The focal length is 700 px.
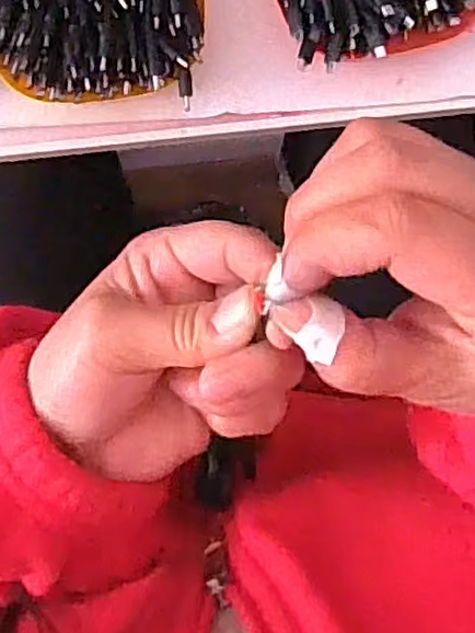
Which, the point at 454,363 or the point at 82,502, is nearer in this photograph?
the point at 454,363

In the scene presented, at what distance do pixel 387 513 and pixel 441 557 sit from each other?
0.02m

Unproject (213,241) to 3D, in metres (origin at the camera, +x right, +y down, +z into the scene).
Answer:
(-0.008, -0.027, 0.243)

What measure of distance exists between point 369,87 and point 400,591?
0.30 meters

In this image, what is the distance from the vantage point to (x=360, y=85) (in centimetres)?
43.7

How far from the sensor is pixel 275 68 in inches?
17.32

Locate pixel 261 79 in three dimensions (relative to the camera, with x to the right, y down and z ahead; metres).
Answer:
(0.016, -0.155, 0.440)

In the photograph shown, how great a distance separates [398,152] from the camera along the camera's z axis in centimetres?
18.5

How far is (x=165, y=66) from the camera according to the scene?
1.314ft

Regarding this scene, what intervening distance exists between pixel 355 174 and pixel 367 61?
27.8 centimetres

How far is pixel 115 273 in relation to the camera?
0.26 metres

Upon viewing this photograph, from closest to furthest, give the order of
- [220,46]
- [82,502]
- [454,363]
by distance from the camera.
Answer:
[454,363], [82,502], [220,46]

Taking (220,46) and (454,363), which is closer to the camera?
(454,363)

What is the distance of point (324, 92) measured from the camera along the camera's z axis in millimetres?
436

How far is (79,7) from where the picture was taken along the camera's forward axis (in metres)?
0.38

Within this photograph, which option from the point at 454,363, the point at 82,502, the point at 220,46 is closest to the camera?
the point at 454,363

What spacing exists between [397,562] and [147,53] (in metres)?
0.29

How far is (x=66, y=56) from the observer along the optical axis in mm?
380

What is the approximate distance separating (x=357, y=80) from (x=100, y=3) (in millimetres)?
172

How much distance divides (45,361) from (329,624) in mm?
120

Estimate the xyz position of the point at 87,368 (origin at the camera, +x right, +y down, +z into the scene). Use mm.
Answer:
(-50, 16, 238)

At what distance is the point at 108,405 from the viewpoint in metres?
0.25
